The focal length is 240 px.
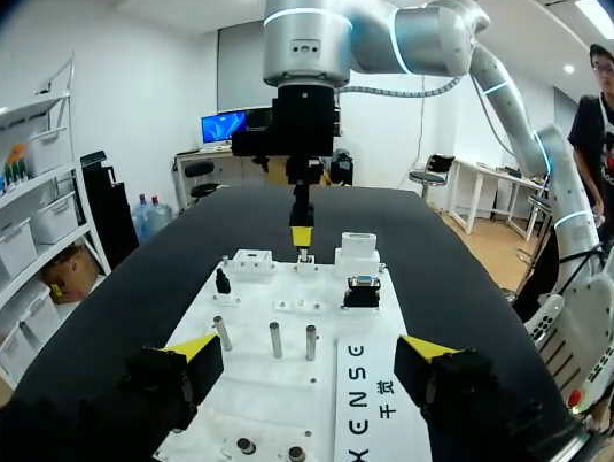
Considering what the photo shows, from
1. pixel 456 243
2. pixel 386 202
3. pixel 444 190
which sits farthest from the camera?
pixel 444 190

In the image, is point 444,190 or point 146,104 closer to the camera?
point 146,104

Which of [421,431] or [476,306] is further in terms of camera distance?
[476,306]

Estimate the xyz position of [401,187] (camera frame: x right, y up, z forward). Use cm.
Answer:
(126.5, 59.6, 306.5)

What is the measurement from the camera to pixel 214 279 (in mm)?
318

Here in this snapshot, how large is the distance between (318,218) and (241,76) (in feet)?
11.038

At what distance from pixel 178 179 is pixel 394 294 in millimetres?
2981

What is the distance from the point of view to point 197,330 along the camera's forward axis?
22.9cm

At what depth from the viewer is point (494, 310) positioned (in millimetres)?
247

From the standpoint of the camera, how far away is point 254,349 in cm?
20.9

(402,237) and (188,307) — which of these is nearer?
(188,307)

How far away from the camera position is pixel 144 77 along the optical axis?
1719 mm

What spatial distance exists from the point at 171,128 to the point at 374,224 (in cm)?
279.1

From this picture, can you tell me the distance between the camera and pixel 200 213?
0.592m

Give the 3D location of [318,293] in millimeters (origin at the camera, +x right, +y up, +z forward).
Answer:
(14, -77, 293)

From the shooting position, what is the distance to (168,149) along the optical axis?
2.368m

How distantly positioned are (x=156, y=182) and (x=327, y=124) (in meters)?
2.679

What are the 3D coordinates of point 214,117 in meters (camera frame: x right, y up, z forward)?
(-1.220, 1.519, 2.796)

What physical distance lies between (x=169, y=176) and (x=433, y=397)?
2.999 m

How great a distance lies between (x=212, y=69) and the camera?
2788mm

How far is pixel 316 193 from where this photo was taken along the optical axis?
0.739 metres

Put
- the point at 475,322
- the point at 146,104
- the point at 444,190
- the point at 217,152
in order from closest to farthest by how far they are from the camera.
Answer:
the point at 475,322 < the point at 146,104 < the point at 217,152 < the point at 444,190

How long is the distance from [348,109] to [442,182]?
1532 mm
